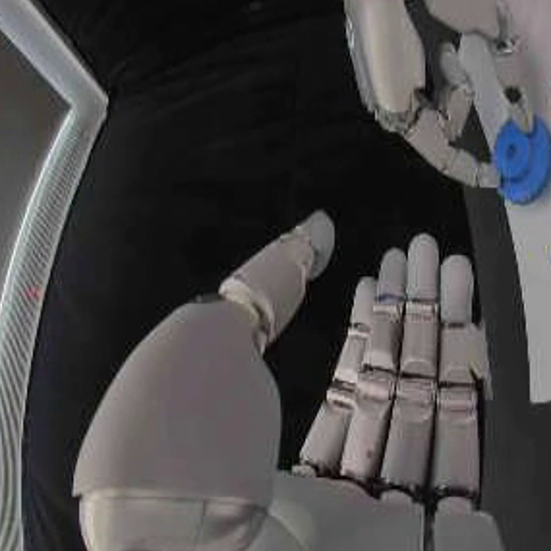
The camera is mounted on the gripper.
measured depth of the point at (153, 105): 1221 mm
measured depth of the point at (68, 151): 1274 mm
measured depth of the point at (515, 244): 209 mm
measured depth of the point at (93, 70): 1331 mm
